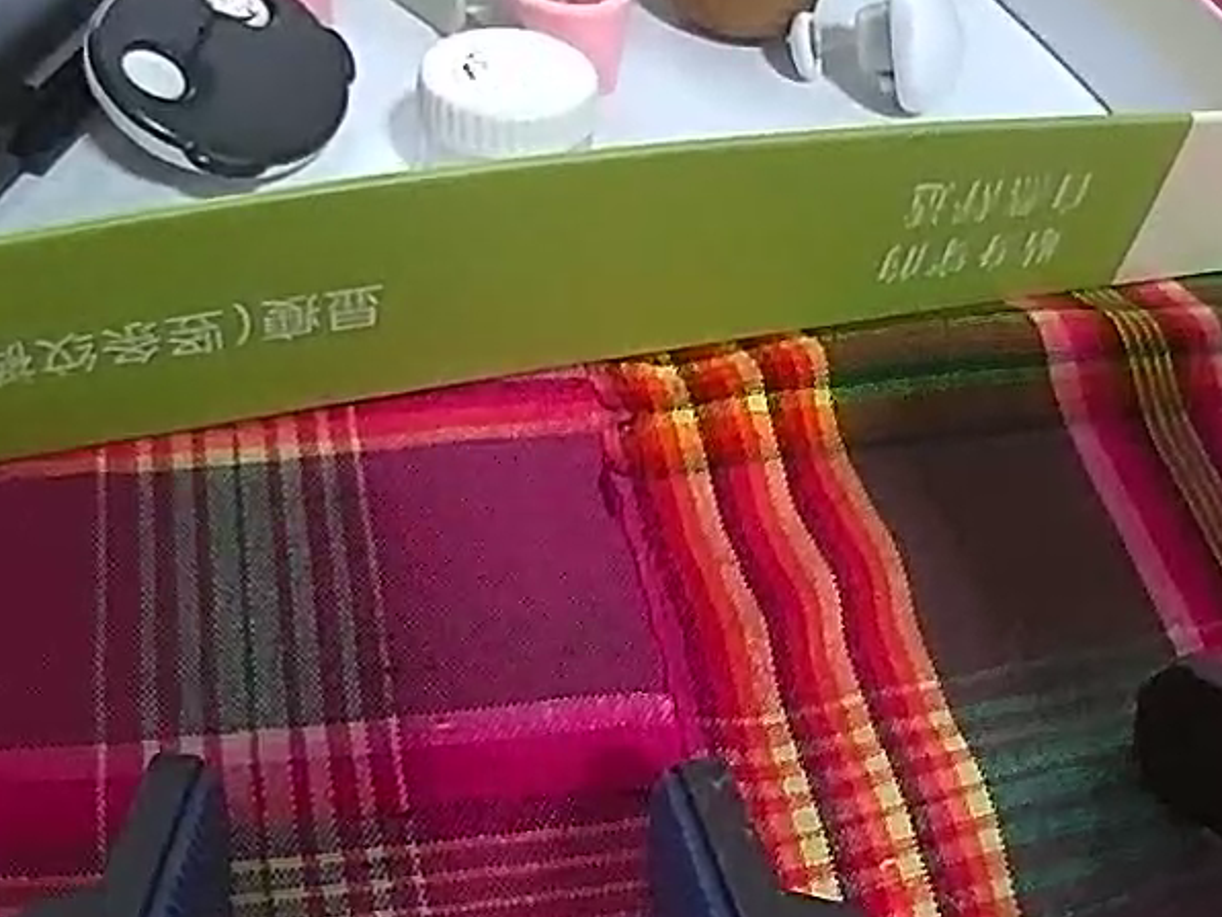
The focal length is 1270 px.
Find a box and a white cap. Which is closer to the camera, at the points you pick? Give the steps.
Box: at (439, 333), depth ≈ 15.4 cm
White cap: at (511, 97), depth ≈ 17.5 cm
Comparison: 15.4 < 17.5
Closer: box
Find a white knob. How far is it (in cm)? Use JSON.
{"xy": [911, 40], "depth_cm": 19.5}
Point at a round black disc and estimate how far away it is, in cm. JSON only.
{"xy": [224, 76], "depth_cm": 17.9}
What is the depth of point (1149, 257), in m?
0.181
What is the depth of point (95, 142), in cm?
19.4
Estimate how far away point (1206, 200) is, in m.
0.173
